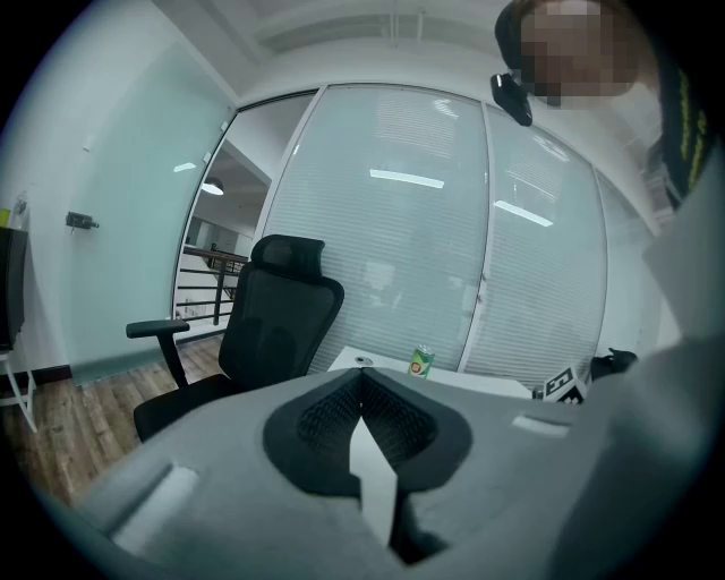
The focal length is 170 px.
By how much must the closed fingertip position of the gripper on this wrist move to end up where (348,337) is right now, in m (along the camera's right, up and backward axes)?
(-0.073, -0.175, -0.632)

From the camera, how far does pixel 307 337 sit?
0.595m

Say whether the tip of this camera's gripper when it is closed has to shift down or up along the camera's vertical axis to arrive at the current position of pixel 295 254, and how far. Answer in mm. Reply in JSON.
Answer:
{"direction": "up", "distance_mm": 178}

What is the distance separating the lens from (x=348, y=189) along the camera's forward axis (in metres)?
0.750

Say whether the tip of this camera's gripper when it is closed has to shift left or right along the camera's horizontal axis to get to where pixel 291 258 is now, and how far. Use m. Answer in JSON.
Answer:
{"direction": "left", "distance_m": 0.288}

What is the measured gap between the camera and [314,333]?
0.597m

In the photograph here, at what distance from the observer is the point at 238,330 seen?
62.3cm

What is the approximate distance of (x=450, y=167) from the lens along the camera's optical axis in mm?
681

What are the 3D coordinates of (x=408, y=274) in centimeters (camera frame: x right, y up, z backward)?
(19.3, 4.8, -70.9)

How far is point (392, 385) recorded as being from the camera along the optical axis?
0.273ft

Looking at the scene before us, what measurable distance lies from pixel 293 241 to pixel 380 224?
376 millimetres

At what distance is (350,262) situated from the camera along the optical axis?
2.448ft

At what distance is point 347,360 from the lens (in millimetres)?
557

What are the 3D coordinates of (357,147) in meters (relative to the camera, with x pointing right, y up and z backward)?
(-0.028, 0.720, -0.747)

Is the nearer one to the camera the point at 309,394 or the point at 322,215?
the point at 309,394

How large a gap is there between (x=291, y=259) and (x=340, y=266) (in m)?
0.213

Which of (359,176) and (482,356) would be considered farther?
(359,176)

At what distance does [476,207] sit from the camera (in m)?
0.665

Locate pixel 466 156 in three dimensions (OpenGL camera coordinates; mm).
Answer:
(527, 660, -669)

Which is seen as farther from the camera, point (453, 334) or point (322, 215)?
point (322, 215)

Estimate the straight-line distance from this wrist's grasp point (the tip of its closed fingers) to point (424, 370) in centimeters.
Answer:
46.4

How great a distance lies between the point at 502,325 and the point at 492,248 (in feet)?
1.156

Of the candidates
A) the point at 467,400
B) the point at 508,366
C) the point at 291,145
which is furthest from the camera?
the point at 291,145

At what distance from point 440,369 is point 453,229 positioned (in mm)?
602

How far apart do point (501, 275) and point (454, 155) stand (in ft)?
2.082

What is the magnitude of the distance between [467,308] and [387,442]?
735 mm

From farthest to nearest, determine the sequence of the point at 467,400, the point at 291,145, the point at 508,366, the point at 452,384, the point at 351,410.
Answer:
the point at 291,145 > the point at 508,366 > the point at 452,384 > the point at 351,410 > the point at 467,400
